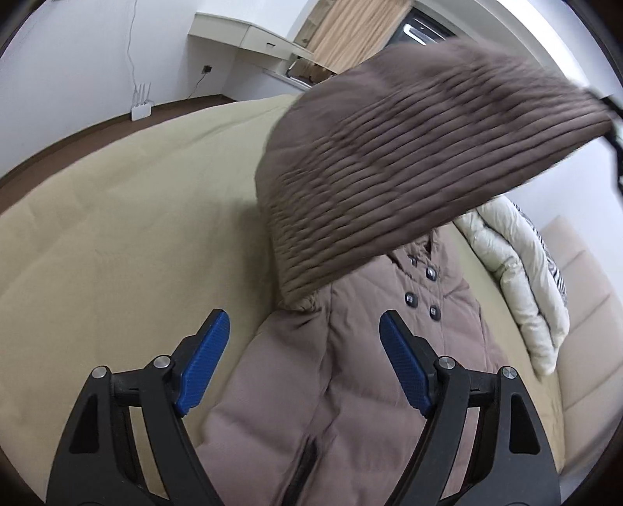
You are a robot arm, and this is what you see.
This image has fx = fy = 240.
(1) How far back from the lens is the spot at (476, 230)? Give it in mm.
Solution: 840 mm.
(2) Determine the distance from the spot at (272, 68) to the spot at (190, 161). Give it in mm.
Solution: 1805 mm.
(3) Distance from camera to the spot at (272, 68): does it exceed 3000 mm?
Solution: Nope.
(4) Camera distance of the spot at (327, 51)? Give it in mm.
Solution: 1739 mm.
